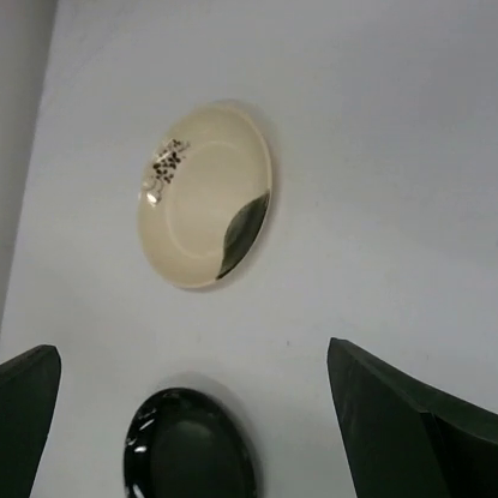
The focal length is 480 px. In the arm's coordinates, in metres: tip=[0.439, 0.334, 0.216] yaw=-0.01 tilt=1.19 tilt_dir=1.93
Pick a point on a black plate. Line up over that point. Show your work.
Black plate: pixel (190, 479)
Spot straight below the gripper: (409, 361)
Offset right in the image ≈ -0.185 m
Offset up in the image ≈ -0.091 m
Image right, in the arm's axes = (cos(yaw), sin(yaw)) = (cos(-0.01), sin(-0.01)) = (1.000, -0.010)
Image up, in the arm's axes = (-sin(yaw), cos(yaw)) = (0.010, 1.000)
Move = offset right × image right + offset up × image up = -0.185 × (1.000, -0.010) + (-0.091) × (0.010, 1.000) = (-0.186, -0.089) m
New position = tip + move = (0.439, 0.334) + (-0.186, -0.089) = (0.253, 0.245) m
Length of the move = √((-0.186)² + (-0.089)²) = 0.206 m
Lined up to begin with (within 0.02 m)? 0.206 ≥ 0.02, so no
